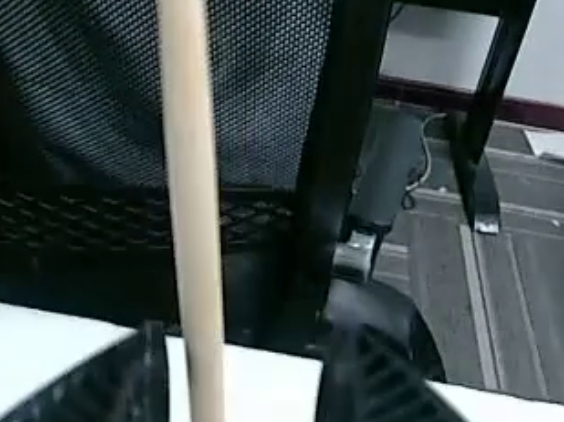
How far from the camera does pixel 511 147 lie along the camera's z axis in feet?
6.539

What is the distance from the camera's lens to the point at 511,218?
175.9 centimetres

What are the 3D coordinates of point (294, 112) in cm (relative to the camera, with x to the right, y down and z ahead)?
(0.8, -6.3, 53.7)

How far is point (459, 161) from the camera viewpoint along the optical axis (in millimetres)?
1878

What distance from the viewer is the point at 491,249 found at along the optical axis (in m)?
1.671

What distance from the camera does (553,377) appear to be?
4.643 feet

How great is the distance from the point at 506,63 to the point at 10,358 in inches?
55.70

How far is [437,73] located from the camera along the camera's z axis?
1.966 m

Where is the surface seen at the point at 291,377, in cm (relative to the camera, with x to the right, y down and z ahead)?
(0.4, 8.1, 40.5)

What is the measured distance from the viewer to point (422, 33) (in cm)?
191.0

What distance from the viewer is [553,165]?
1.949 m

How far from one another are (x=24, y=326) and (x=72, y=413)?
305mm

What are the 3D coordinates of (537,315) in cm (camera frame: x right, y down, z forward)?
(45.4, 18.7, 153.2)

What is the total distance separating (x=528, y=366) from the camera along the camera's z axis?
1429 millimetres
